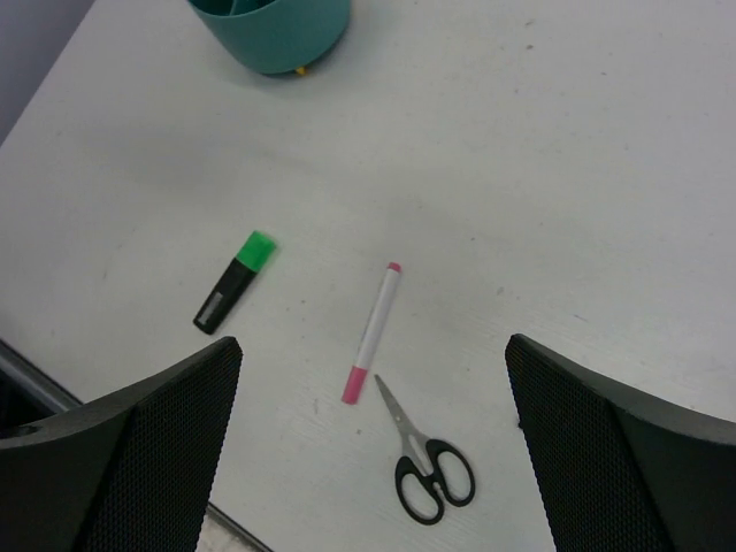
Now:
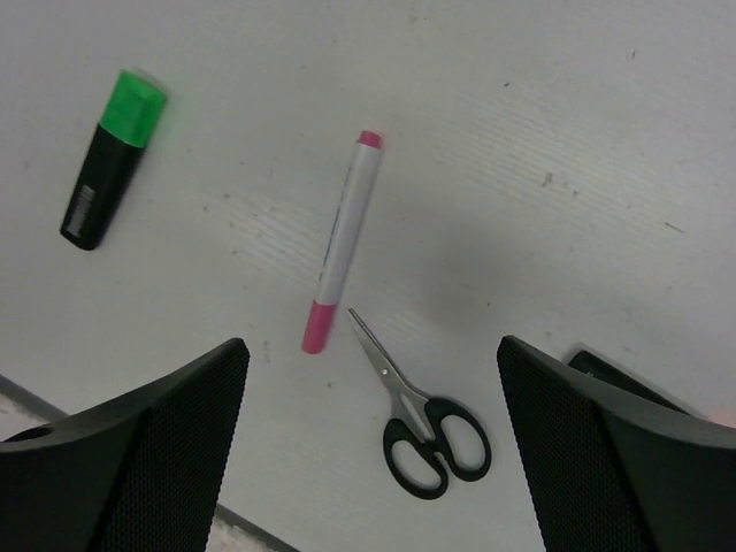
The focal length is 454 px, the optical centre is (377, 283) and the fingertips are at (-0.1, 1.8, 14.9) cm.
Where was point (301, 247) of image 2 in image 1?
[347, 334]
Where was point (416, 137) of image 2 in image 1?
[422, 266]
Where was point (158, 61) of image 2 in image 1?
[275, 227]
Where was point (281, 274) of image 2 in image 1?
[332, 351]
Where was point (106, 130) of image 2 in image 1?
[238, 260]
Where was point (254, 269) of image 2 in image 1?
[314, 348]
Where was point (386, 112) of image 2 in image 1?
[405, 253]
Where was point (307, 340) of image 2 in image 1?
[346, 394]
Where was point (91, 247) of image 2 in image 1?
[211, 332]
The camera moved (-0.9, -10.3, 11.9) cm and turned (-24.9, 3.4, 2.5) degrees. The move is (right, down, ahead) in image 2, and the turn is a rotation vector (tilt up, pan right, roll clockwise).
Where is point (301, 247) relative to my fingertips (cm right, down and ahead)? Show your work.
Same point in image 1: (347, 334)
Lens distortion: small
Without the rotation = (347, 334) rotated by (24.9, -3.4, -2.5) degrees = (315, 133)
Shift in y = 133 - 247 = -114 px
Pixels from centre = 133 - 283 = -150 px
Depth = (focal length * move down - pixels from centre * move ahead) / shift = (454 * (-10.3) - (-150) * 11.9) / (-114) = (-4676.2 - (-1785)) / (-114) = -2891.2 / (-114) = 25.4 cm
Right of the camera = (x - centre x) * depth / focal length = (301 - 377) * 25.4 / 454 = -4.3 cm
Down from the camera = (y - centre y) * depth / focal length = (247 - 283) * 25.4 / 454 = -2.0 cm
From the fingertips = (right, down, depth) - fingertips = (-4.3, -2.0, 25.4) - (-0.1, 1.8, 14.9) = (-4.2, -3.8, 10.5) cm
Between the fingers? no
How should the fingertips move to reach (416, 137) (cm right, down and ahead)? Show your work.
Same point in image 1: (422, 266)
Lens distortion: small
Without the rotation = (422, 266) rotated by (24.9, -3.4, -2.5) degrees = (393, 50)
Shift in y = 50 - 137 = -87 px
Pixels from centre = 50 - 283 = -233 px
Depth = (focal length * move down - pixels from centre * move ahead) / shift = (454 * (-10.3) - (-233) * 11.9) / (-87) = (-4676.2 - (-2772.7)) / (-87) = -1903.5 / (-87) = 21.9 cm
Right of the camera = (x - centre x) * depth / focal length = (416 - 377) * 21.9 / 454 = 1.9 cm
Down from the camera = (y - centre y) * depth / focal length = (137 - 283) * 21.9 / 454 = -7.0 cm
From the fingertips = (right, down, depth) - fingertips = (1.9, -7.0, 21.9) - (-0.1, 1.8, 14.9) = (2.0, -8.8, 7.0) cm
Between the fingers? no
